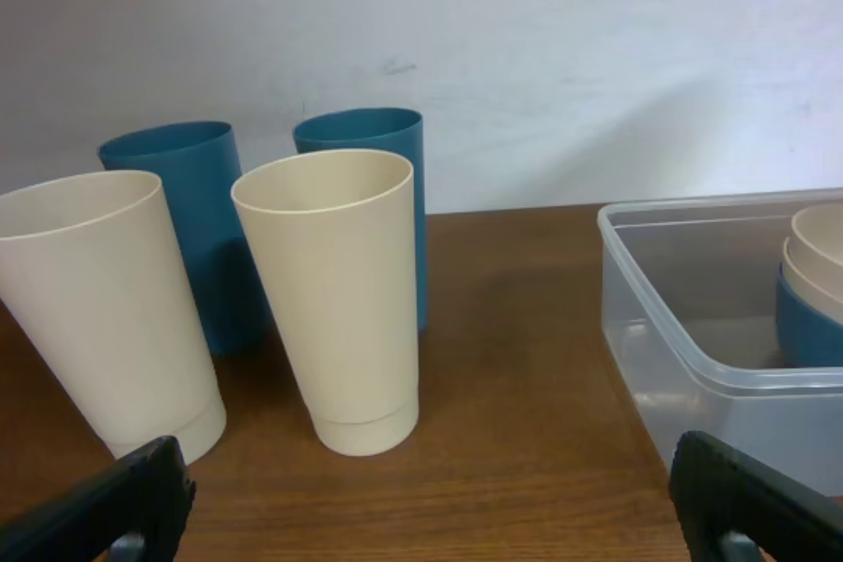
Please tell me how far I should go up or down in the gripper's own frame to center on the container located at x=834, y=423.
down: 8.4 centimetres
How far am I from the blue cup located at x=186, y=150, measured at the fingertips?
30.3 centimetres
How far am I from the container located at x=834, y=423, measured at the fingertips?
22.3 centimetres
